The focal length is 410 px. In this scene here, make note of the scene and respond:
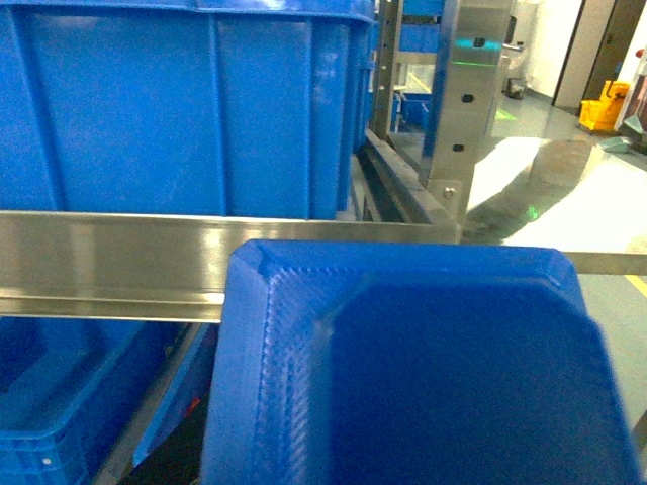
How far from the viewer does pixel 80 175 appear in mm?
310

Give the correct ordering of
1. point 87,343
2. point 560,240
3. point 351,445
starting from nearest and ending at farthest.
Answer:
point 351,445, point 560,240, point 87,343

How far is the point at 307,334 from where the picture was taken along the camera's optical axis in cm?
6.5

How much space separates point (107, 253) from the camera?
32.2cm

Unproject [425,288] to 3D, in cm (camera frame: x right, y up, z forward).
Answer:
(1.5, -0.6, 6.7)

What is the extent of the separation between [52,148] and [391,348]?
0.333m

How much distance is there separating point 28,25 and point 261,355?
319 millimetres

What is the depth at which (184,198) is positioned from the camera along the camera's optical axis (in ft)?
1.042

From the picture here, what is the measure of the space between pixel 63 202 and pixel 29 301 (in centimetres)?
9.7

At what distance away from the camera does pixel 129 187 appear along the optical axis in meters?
0.313

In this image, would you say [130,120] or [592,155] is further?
[592,155]

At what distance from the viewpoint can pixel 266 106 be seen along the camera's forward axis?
28.9 cm

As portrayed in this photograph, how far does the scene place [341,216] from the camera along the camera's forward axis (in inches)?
13.33

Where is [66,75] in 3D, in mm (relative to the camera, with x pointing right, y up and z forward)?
(-182, 122, 280)

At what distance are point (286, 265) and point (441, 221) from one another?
282mm

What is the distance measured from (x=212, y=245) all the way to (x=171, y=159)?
71 mm

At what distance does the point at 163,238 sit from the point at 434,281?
0.945 feet

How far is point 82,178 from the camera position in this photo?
311 millimetres

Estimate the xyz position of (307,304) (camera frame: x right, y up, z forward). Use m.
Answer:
(-0.004, -0.009, 0.069)

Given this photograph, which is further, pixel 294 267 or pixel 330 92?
pixel 330 92

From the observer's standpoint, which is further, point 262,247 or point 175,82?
point 175,82

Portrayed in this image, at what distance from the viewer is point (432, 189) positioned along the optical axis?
0.445 meters

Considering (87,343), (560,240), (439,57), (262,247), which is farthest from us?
(87,343)
